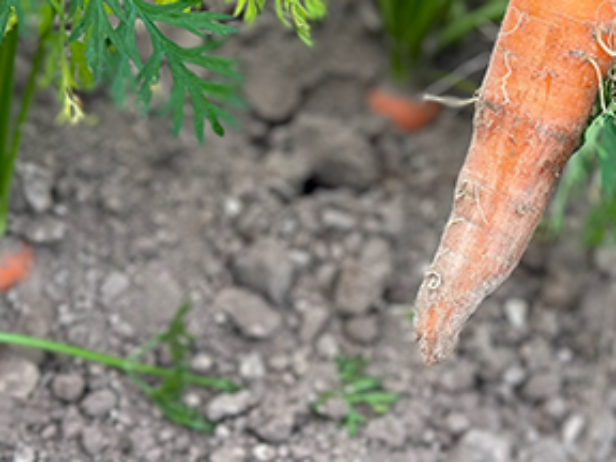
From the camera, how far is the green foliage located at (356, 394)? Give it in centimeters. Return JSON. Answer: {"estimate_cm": 43.8}
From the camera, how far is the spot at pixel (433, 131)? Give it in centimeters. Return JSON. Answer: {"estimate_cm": 54.6}
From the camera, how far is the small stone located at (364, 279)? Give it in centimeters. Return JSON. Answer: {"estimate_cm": 46.9}
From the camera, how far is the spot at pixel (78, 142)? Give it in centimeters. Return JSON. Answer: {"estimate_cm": 48.6}
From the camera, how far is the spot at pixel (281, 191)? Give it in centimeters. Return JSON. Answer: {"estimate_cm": 50.0}
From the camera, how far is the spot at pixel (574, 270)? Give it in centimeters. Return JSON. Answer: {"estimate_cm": 50.2}
